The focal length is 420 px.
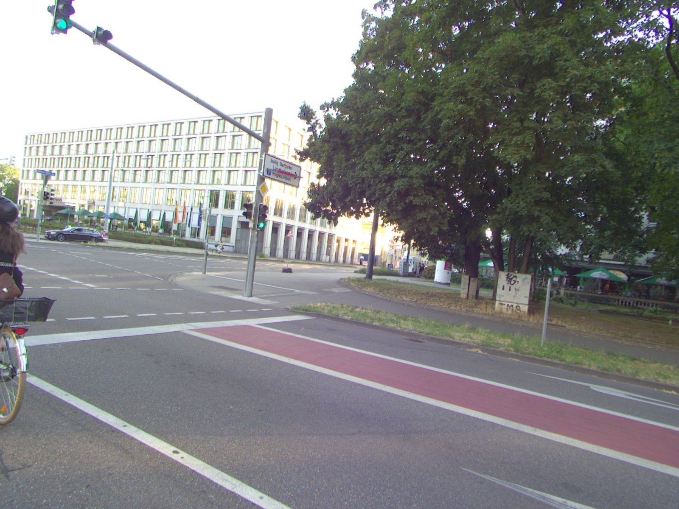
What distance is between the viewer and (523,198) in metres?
12.9

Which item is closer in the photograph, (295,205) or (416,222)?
(416,222)

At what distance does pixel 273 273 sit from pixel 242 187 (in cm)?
4547

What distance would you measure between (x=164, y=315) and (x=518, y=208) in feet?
34.0

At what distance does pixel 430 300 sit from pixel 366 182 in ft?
19.6

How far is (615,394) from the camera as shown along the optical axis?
7209mm

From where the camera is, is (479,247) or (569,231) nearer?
(569,231)

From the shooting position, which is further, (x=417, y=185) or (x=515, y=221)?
(x=515, y=221)

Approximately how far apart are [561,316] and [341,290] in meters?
9.17

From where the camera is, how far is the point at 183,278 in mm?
18177

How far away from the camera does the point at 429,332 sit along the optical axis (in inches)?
423

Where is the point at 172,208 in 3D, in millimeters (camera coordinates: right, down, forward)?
(-31645, -8435, 78125)

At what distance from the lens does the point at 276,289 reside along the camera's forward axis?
702 inches

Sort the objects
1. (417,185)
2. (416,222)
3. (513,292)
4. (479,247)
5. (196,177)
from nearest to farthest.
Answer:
1. (417,185)
2. (416,222)
3. (513,292)
4. (479,247)
5. (196,177)

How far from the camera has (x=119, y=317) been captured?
7.98 metres

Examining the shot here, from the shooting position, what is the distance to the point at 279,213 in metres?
73.6

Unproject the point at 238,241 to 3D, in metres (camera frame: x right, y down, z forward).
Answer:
(-17.23, -2.13, 70.36)

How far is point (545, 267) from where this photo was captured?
36417 millimetres

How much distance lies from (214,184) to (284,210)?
13.1m

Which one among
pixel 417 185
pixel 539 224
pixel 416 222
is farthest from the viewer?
pixel 416 222

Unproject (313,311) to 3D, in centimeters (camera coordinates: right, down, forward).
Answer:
(-78, 163, 1236)

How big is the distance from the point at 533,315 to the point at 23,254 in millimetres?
15892

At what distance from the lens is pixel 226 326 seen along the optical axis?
8.67m
